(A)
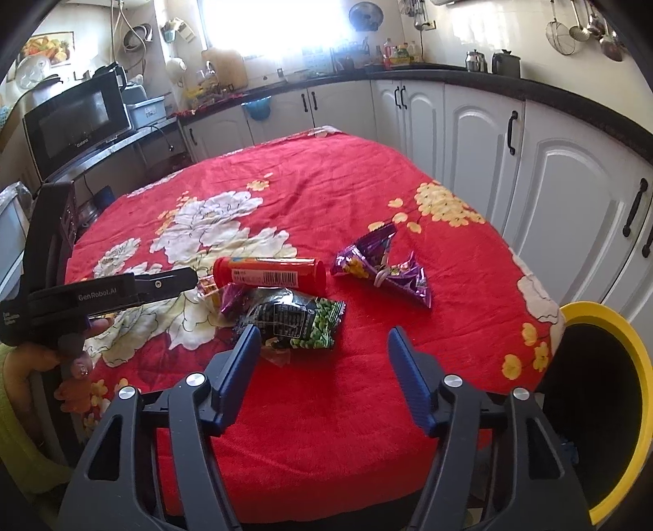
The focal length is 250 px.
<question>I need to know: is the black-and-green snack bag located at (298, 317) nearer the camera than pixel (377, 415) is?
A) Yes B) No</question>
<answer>B</answer>
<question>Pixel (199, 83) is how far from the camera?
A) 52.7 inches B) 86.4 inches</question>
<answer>A</answer>
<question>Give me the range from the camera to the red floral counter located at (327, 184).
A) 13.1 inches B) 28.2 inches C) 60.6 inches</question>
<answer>A</answer>
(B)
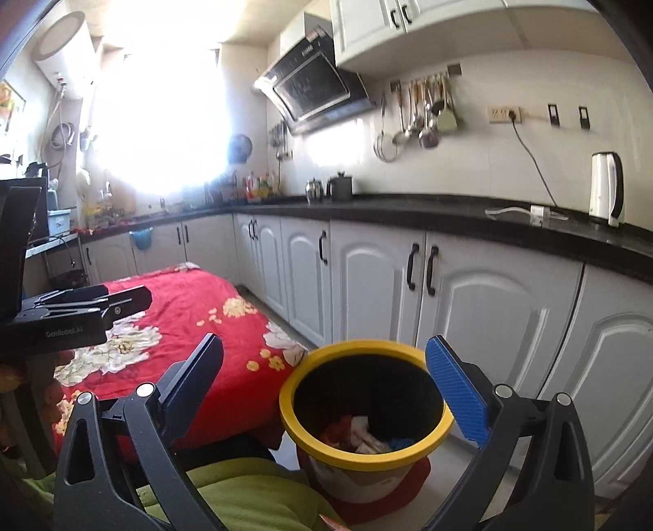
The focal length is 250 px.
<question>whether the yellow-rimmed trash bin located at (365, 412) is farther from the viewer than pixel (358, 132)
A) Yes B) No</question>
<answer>B</answer>
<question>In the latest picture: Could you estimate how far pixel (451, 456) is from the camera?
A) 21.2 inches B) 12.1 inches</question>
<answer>A</answer>
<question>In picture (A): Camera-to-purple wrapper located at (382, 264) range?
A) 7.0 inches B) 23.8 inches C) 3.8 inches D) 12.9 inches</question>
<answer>A</answer>
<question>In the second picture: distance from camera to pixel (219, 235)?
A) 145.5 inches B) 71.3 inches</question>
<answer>B</answer>
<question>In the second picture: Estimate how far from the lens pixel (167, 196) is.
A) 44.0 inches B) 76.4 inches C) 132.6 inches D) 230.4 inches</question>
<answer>B</answer>
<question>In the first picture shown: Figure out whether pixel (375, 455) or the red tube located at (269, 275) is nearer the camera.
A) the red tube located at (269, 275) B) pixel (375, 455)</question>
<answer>B</answer>
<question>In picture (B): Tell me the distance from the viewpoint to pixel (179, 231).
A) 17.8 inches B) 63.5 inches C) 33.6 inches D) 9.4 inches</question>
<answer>B</answer>
